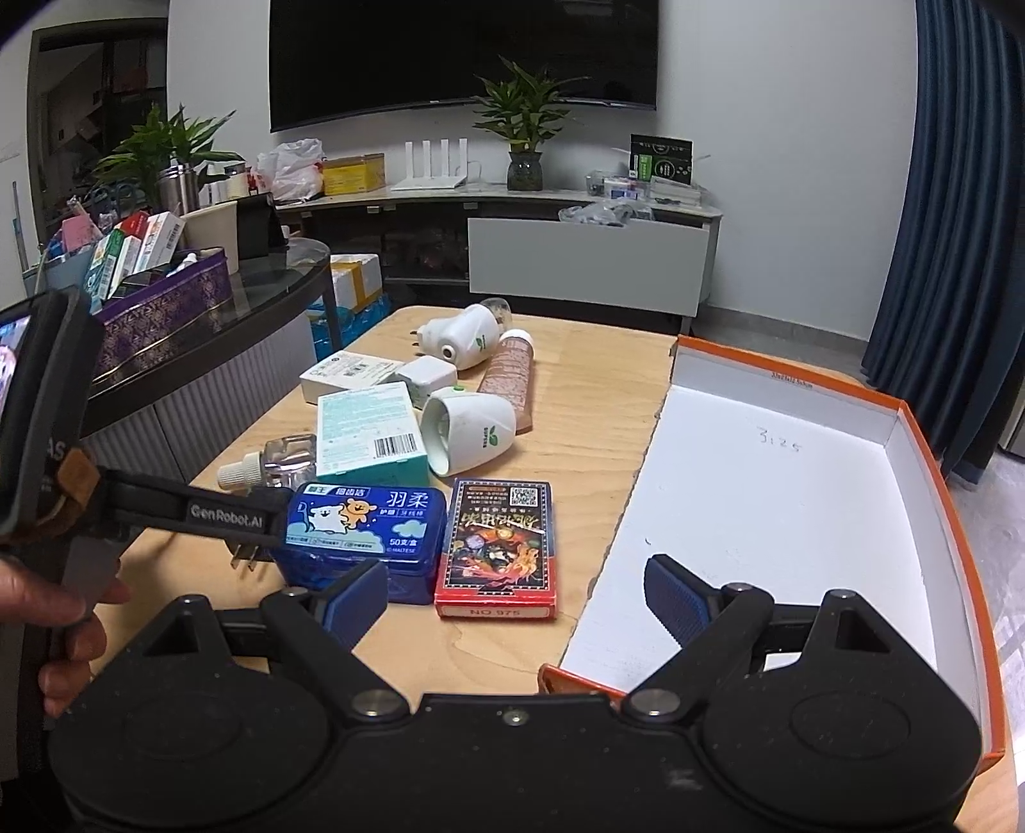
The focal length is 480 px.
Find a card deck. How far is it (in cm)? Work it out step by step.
Position in the image: (497, 552)
Opposite edges: (442, 548), (554, 550)
Size in the image = sqrt((554 - 442)^2 + (550 - 548)^2) = 112 px
Real size: about 5.8 cm
Depth = focal length * real size / size in the image = 480 * 5.8 / 112 = 24.9 cm
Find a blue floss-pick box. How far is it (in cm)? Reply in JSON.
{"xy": [366, 526], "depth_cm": 23.3}
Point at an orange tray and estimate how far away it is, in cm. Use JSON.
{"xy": [769, 507], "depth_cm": 28.7}
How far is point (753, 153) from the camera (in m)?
1.179
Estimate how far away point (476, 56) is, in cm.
113.4
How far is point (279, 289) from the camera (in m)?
0.502
